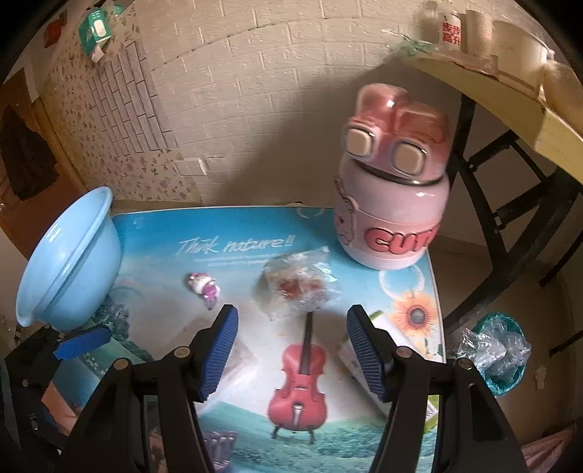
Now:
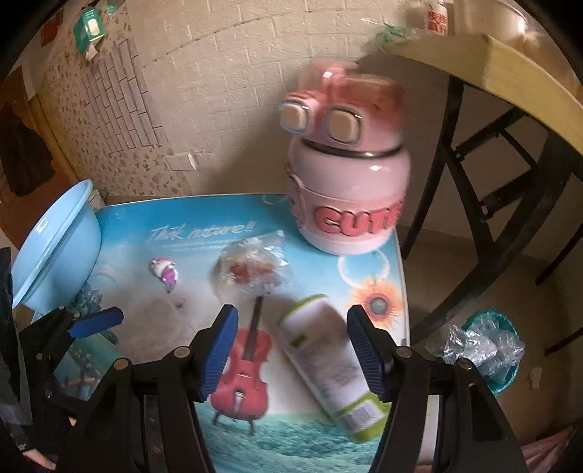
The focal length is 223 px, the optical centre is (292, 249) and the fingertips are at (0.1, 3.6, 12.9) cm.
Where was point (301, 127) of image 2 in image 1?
[366, 153]
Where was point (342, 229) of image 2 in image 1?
[391, 248]
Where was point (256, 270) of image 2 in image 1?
[307, 286]
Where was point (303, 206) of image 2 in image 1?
[354, 226]
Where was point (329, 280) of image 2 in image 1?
[372, 293]
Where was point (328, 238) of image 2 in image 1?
[375, 255]
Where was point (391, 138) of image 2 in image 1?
[440, 168]
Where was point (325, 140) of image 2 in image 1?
[387, 168]
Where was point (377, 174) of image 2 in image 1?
[424, 199]
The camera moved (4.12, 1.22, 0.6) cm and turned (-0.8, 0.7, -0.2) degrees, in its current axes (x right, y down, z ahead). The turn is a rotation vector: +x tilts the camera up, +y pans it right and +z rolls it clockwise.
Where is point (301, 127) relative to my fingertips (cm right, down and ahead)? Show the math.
Same point in image 1: (366, 153)
Lens distortion: too large to triangulate
Depth by eye ≈ 12.6 cm
Right of the camera ≈ 0.6 cm
Down from the camera ≈ -7.7 cm
From the fingertips = (right, down, depth) − fingertips = (0.6, -7.7, 12.6) − (0.1, 3.6, 12.9) = (0.5, -11.3, -0.3) cm
Between the fingers? no
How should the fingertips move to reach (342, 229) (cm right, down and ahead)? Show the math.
Same point in image 1: (391, 248)
Lens distortion: too large to triangulate
Depth by eye ≈ 16.8 cm
Right of the camera = (x − centre x) × depth ÷ focal length = (342 − 292) × 16.8 ÷ 223 = 3.8 cm
Down from the camera = (y − centre y) × depth ÷ focal length = (229 − 249) × 16.8 ÷ 223 = -1.5 cm
From the fingertips = (right, down, depth) − fingertips = (3.8, -1.5, 16.8) − (0.1, 3.6, 12.9) = (3.7, -5.1, 3.9) cm
Between the fingers? no
